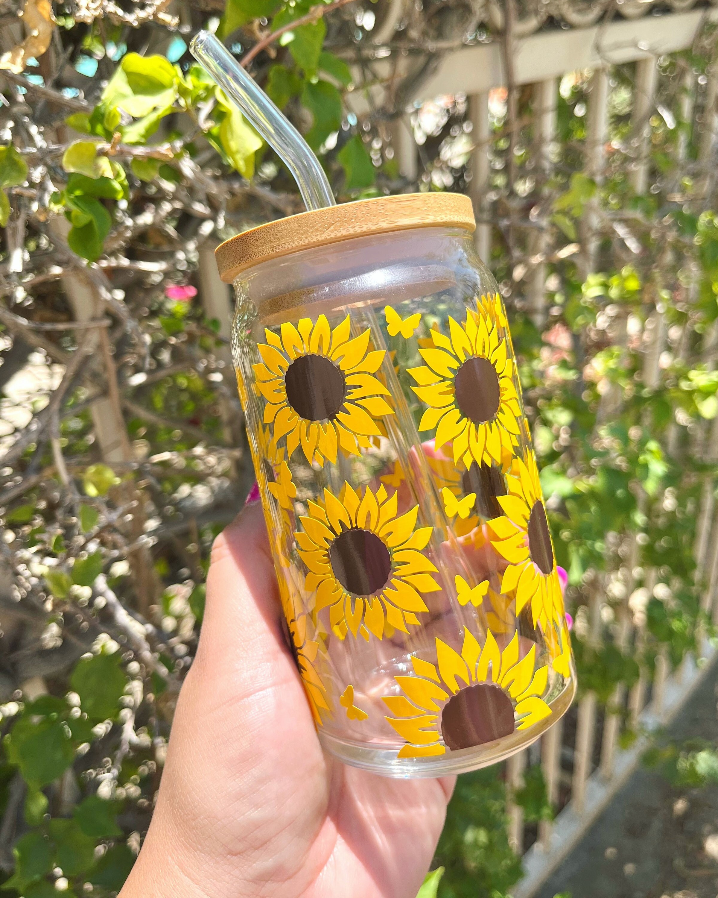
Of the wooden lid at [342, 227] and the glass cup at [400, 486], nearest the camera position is the wooden lid.
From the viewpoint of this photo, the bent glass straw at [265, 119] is 9.2in away.
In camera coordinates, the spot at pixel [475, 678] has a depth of 9.6in.
